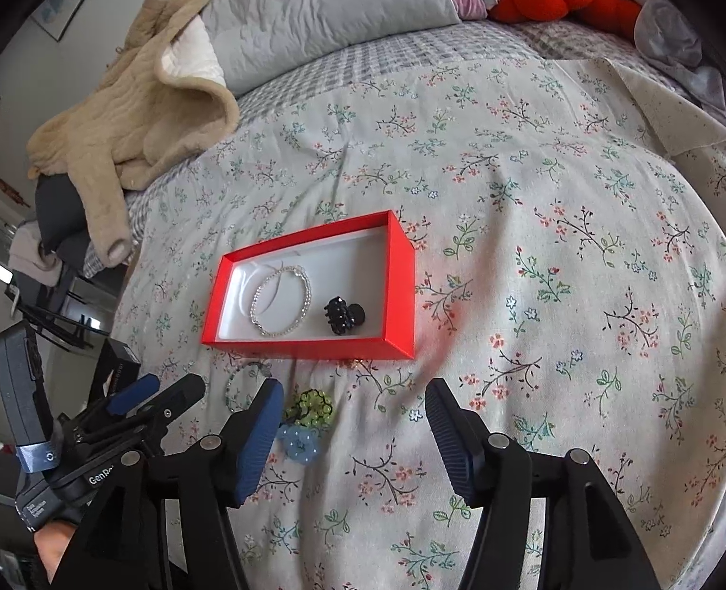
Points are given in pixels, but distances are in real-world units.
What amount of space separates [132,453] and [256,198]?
0.416 meters

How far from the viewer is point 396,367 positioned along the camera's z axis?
0.212m

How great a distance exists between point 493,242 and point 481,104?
0.764ft

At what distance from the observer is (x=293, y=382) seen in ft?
0.820

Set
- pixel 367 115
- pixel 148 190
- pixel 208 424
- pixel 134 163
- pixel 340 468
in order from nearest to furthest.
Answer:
pixel 340 468, pixel 208 424, pixel 367 115, pixel 148 190, pixel 134 163

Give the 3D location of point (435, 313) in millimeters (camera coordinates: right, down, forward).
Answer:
(56, 14, 221)

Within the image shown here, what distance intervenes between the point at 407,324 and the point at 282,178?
13.02 inches

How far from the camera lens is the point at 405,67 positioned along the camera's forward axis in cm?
34.7

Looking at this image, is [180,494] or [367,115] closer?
[180,494]

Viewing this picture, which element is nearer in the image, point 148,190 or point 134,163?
point 148,190

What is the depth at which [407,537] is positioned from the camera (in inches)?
5.79

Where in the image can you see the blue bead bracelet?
(298, 443)

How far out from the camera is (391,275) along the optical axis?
7.13 inches

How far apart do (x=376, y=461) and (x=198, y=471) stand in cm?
15.6

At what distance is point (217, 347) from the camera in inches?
9.78

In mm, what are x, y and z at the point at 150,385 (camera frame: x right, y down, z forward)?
(-195, 80, 207)

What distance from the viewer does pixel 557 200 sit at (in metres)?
0.210

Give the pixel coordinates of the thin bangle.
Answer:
[236, 387]

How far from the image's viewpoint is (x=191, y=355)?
30.9 cm
